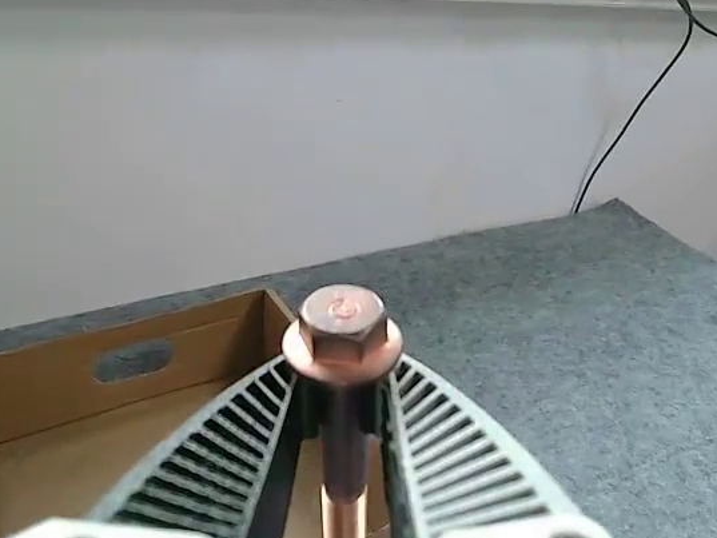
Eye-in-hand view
how far away is the copper bolt near (342, 337) from the camera in this shot
(A) 0.07 m
(B) 0.11 m
Answer:
B
Could you check if the spot at pixel (103, 43) is closer to the camera than 0.88 m?
(A) Yes
(B) No
Answer:
A
How far away does the spot at pixel (561, 535) sit from the point where this was shot?
(A) 0.08 m
(B) 0.12 m
(C) 0.32 m
(D) 0.20 m
Answer:
A
Is the spot at pixel (661, 87) farther from the camera than the spot at pixel (628, 477), or is it the other way around?
(A) the spot at pixel (661, 87)
(B) the spot at pixel (628, 477)
Answer:
A
Distance of the spot at pixel (677, 188) from the lens?
(A) 0.37 m
(B) 0.79 m
Answer:
B
I'd like the distance from the camera to the spot at pixel (84, 386).
(A) 0.35 m
(B) 0.09 m
(C) 0.22 m
(D) 0.14 m
Answer:
A
Range to the spot at pixel (307, 494)?
(A) 0.33 m
(B) 0.15 m
Answer:
A
